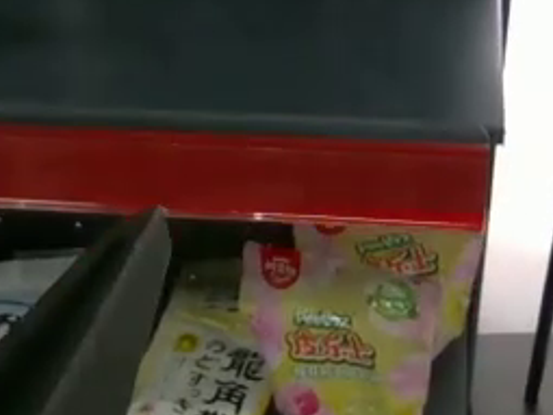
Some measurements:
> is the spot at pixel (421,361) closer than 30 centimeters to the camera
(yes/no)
no
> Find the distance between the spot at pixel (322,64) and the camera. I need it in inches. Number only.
14.4
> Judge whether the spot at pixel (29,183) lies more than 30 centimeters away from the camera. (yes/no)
yes
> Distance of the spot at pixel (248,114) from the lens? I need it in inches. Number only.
13.2
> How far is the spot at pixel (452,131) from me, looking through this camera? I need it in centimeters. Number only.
30.8
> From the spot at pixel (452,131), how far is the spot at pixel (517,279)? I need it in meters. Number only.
1.241
